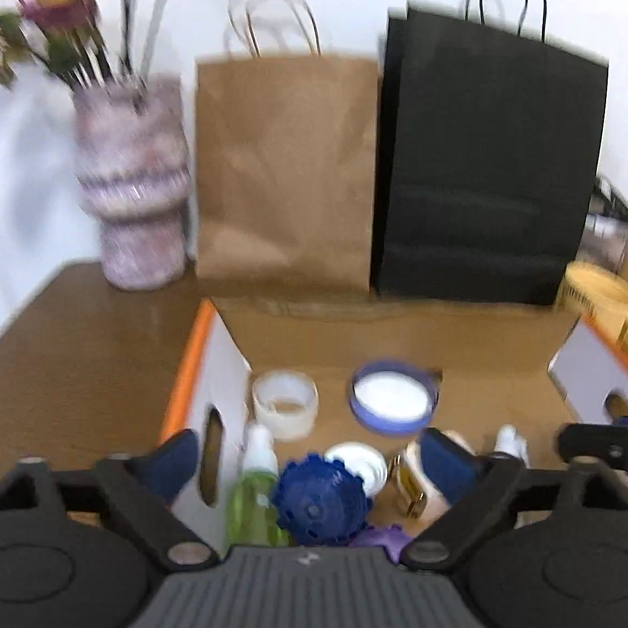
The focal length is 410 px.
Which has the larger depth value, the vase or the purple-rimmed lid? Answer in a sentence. Comparing the purple-rimmed lid and the vase, the more distant object is the vase.
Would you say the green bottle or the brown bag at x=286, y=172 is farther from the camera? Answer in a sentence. Of the green bottle and the brown bag at x=286, y=172, the more remote from the camera is the brown bag.
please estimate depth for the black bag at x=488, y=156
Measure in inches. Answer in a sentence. The black bag at x=488, y=156 is at a depth of 14.5 in.
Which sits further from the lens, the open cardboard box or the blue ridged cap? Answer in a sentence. Of the pair the blue ridged cap and the open cardboard box, the one farther out is the open cardboard box.
